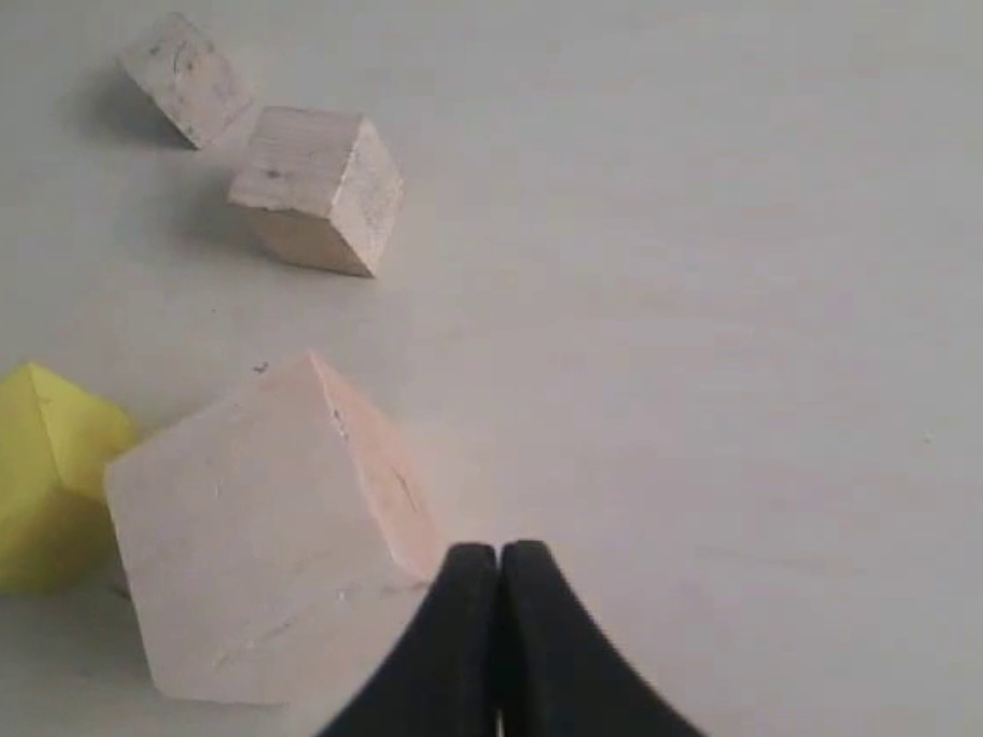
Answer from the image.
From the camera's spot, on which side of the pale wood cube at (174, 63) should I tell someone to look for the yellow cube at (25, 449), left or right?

left

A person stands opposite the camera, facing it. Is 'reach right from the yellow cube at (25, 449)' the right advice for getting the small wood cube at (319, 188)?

no

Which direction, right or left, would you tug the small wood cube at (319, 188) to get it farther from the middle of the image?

left

